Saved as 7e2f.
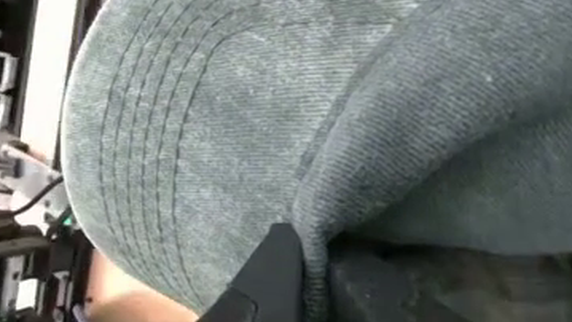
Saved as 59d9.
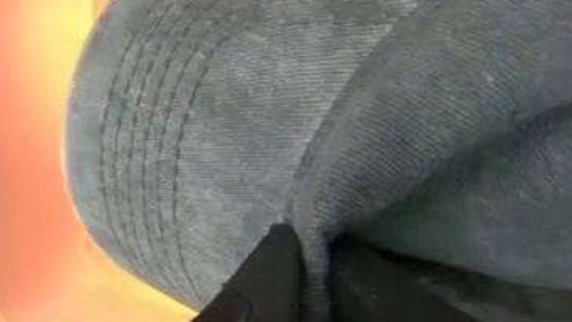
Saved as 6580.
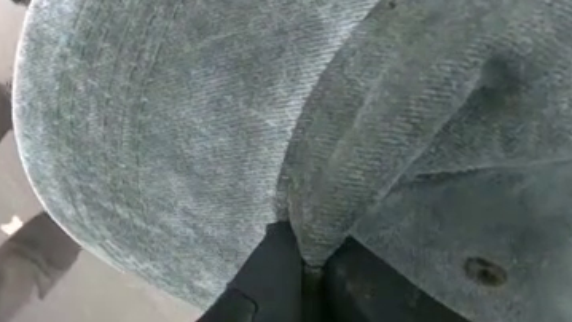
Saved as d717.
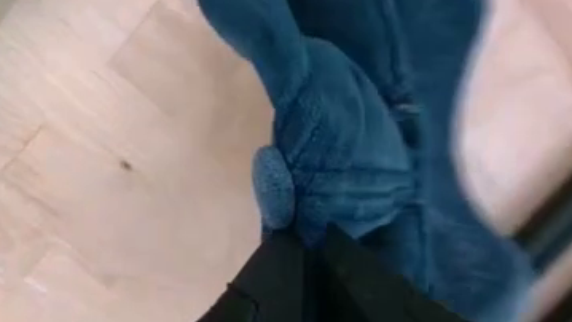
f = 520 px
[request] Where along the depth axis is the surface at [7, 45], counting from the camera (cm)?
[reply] 24.9
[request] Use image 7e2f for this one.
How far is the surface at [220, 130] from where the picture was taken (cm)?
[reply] 10.8
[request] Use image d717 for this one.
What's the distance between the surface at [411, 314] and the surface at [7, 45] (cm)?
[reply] 25.2
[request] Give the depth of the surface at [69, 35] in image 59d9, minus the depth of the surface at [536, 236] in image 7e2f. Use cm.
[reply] 8.4
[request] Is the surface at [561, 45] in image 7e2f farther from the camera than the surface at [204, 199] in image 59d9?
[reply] No
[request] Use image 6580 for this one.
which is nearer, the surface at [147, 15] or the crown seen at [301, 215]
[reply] crown seen at [301, 215]
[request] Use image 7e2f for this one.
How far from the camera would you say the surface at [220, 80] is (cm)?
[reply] 10.8
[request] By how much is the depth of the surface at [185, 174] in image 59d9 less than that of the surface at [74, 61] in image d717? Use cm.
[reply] 14.6
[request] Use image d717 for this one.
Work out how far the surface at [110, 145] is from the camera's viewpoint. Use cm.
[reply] 26.9
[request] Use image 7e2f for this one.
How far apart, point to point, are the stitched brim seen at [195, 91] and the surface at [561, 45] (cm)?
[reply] 6.9
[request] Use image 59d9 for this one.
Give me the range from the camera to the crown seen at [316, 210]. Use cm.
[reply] 8.9
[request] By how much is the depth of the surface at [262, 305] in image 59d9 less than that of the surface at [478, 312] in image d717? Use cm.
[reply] 21.8
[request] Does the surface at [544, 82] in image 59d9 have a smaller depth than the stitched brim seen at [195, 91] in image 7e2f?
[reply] Yes
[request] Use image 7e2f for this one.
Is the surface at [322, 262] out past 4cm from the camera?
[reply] Yes
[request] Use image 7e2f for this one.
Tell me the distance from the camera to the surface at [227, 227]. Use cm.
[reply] 10.9
